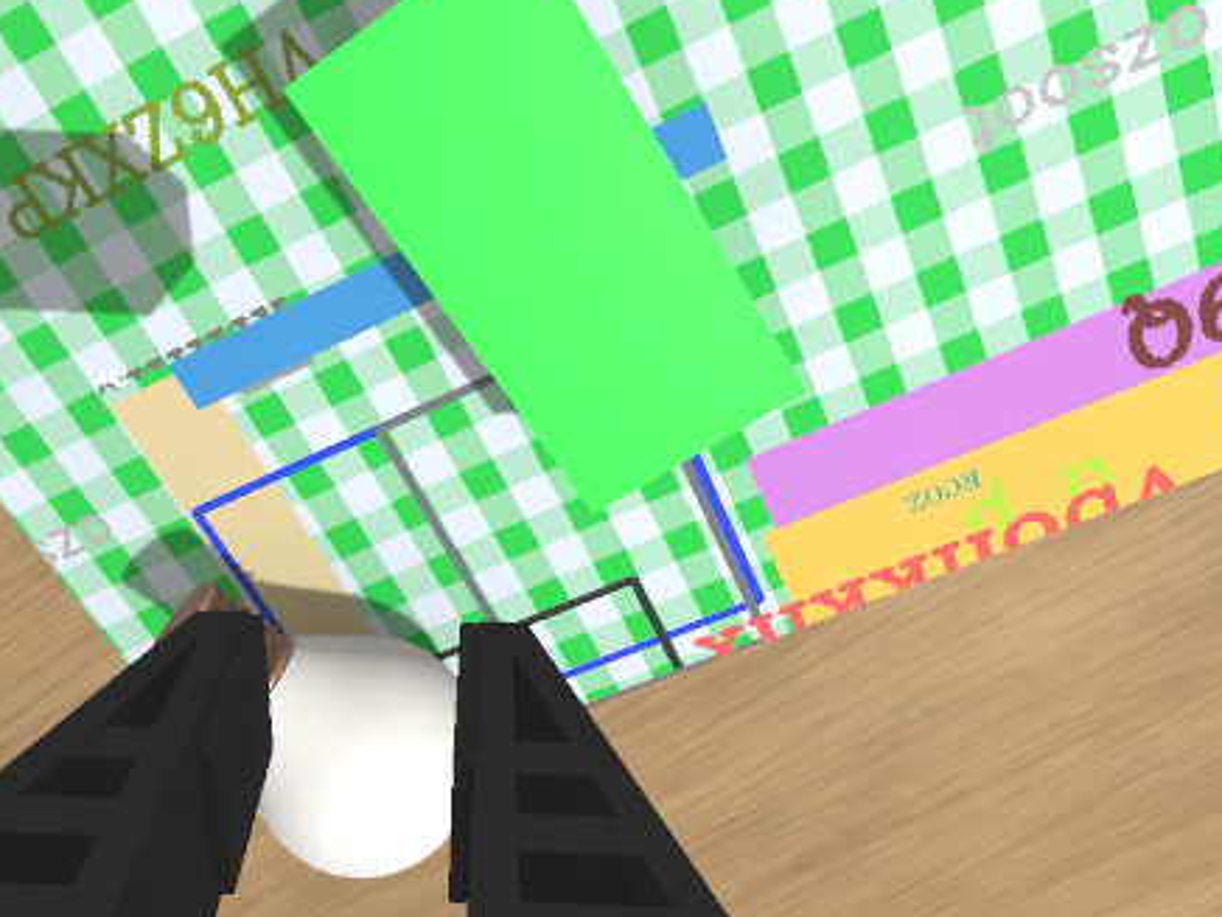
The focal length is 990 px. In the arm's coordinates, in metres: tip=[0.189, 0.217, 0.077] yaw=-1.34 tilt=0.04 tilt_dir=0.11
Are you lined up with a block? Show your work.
Block: at (547, 217)
Where the gripper would land: (440, 253)
Gap right in the image ≈ 0.022 m
Gap up in the image ≈ 0.022 m
Image right, in the arm's axes = (cos(yaw), sin(yaw)) = (cos(-1.34), sin(-1.34)) = (0.229, -0.973)
Image up, in the arm's axes = (-sin(yaw), cos(yaw)) = (0.973, 0.229)
Move = gap right * image right + gap up * image up = 0.022 * (0.229, -0.973) + 0.022 * (0.973, 0.229) = (0.026, -0.016) m
New position = tip + move = (0.189, 0.217) + (0.026, -0.016) = (0.215, 0.201) m
Distance to move = sqrt(0.026^2 + (-0.016)^2) = 0.031 m
Lined up (within 0.02 m)? 0.031 >= 0.02, so no
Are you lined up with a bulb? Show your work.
Bulb: at (351, 747)
Where the gripper would land: (440, 253)
Gap right in the image ≈ -0.015 m
Gap up in the image ≈ -0.104 m
Image right, in the arm's axes = (cos(yaw), sin(yaw)) = (cos(-1.34), sin(-1.34)) = (0.229, -0.973)
Image up, in the arm's axes = (-sin(yaw), cos(yaw)) = (0.973, 0.229)
Move = gap right * image right + gap up * image up = -0.015 * (0.229, -0.973) + (-0.104) * (0.973, 0.229) = (-0.105, -0.009) m
New position = tip + move = (0.189, 0.217) + (-0.105, -0.009) = (0.084, 0.208) m
Distance to move = sqrt((-0.105)^2 + (-0.009)^2) = 0.105 m
Lined up (within 0.02 m)? 0.105 >= 0.02, so no
